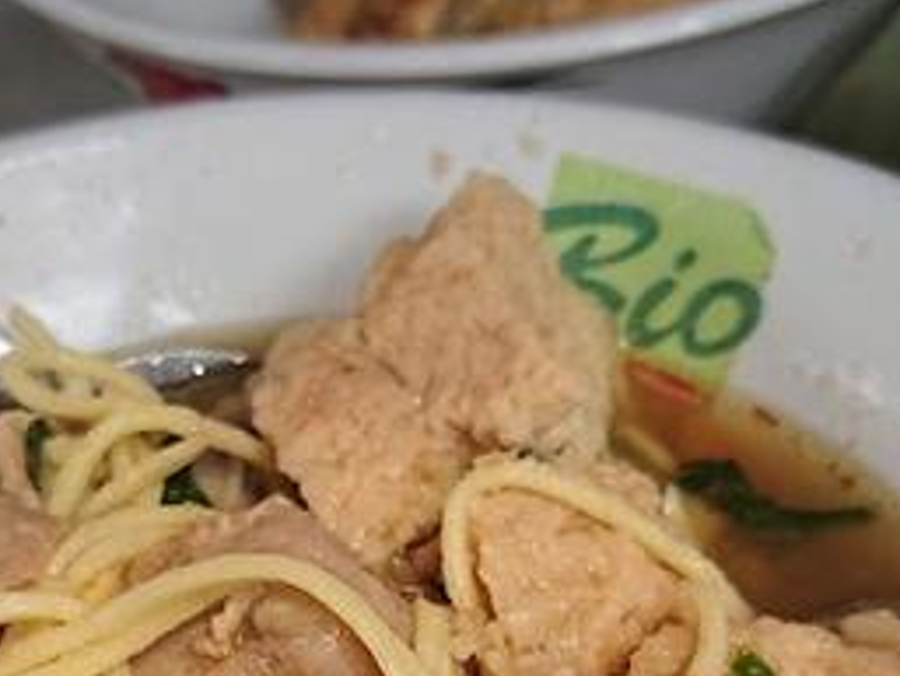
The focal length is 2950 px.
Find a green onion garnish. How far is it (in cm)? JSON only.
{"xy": [758, 502], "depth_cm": 34.0}
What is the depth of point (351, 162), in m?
0.358
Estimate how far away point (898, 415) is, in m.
0.329
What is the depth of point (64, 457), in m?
0.343
